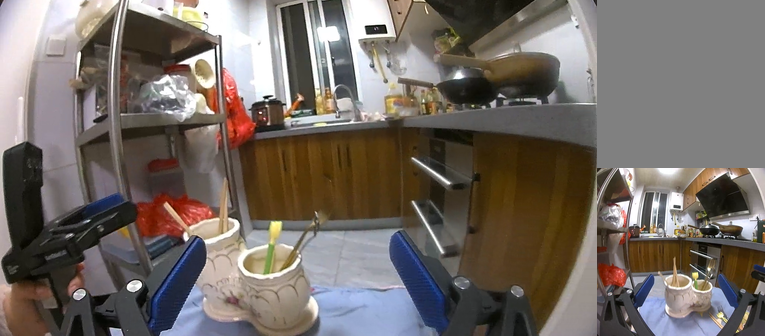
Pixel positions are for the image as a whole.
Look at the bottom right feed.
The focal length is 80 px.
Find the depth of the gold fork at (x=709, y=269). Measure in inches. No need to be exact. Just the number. 12
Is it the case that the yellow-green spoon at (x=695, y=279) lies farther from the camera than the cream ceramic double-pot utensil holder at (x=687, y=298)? yes
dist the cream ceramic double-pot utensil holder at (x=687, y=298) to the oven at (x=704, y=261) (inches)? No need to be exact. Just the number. 29
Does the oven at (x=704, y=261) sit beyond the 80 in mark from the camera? no
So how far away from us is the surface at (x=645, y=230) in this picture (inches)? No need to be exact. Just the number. 77
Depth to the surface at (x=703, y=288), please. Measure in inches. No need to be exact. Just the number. 11
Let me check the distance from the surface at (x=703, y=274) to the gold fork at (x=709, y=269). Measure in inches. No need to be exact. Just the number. 23
